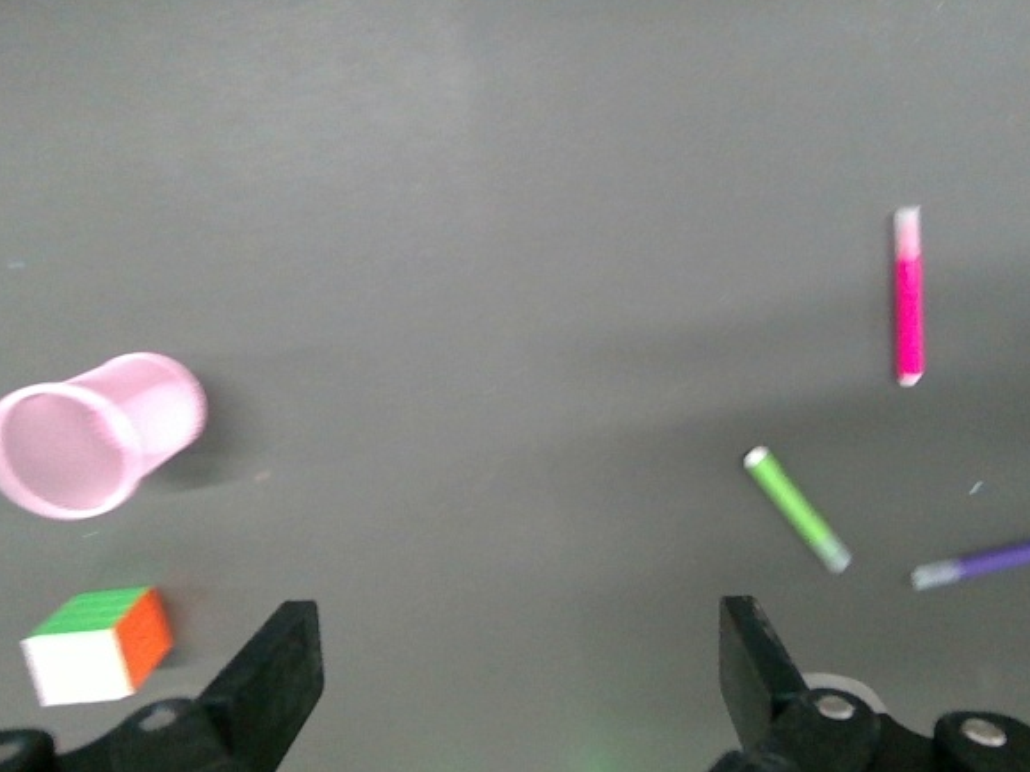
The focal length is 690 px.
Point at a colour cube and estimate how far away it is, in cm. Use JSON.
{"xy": [98, 643], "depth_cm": 50.9}
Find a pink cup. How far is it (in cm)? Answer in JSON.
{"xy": [95, 433], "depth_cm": 50.0}
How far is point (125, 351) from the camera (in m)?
0.507
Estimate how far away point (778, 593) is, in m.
0.582
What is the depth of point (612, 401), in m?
0.532
